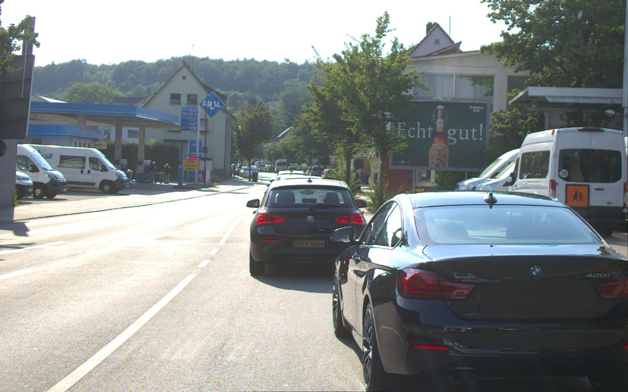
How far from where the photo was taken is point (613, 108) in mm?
42870

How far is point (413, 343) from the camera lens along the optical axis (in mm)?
6416

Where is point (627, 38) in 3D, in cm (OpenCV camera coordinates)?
(1218, -590, 4324)

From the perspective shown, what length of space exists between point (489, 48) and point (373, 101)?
5.62m

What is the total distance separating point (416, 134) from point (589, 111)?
6.68 metres

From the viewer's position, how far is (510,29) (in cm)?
4194

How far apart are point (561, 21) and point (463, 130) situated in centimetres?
550

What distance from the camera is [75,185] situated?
5229 centimetres

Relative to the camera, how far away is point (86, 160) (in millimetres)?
61261

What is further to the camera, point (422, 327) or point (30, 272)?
point (30, 272)

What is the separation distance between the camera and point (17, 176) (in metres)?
41.4

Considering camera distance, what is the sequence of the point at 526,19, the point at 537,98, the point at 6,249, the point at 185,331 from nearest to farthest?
the point at 185,331 < the point at 6,249 < the point at 537,98 < the point at 526,19

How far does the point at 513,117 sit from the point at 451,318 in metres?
43.8

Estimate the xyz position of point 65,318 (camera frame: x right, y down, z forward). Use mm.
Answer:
(-2510, 1288, 11432)

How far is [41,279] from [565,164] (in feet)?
52.0

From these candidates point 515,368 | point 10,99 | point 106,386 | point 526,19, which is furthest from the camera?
point 526,19

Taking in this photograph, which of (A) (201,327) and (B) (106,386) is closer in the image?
(B) (106,386)

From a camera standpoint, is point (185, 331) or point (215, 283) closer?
point (185, 331)

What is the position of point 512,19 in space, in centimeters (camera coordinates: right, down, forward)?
(820, -702, 4590)

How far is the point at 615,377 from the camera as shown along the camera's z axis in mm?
6370

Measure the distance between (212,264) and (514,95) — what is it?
3304 centimetres

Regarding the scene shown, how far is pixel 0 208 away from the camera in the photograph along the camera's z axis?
37.5 meters

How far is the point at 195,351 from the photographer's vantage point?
957cm
